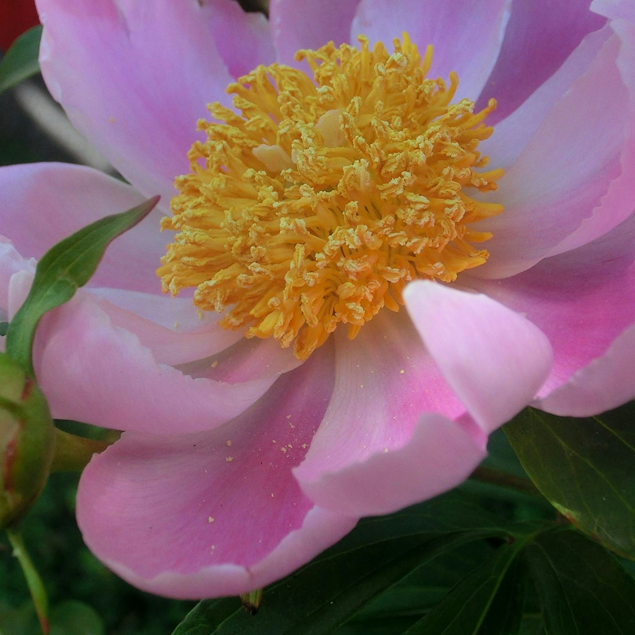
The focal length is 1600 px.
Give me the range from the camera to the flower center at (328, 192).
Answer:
It's roughly 9.5 inches from the lens.
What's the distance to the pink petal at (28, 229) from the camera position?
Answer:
Maybe 9.7 inches.
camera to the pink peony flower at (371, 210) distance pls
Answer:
About 9.6 inches.
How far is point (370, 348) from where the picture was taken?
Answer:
Somewhere near 9.3 inches.
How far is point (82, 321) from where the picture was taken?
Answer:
Somewhere near 7.9 inches.
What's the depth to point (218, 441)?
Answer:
Around 8.9 inches.
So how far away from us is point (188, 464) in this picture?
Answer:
Point (188, 464) sits about 8.7 inches away.
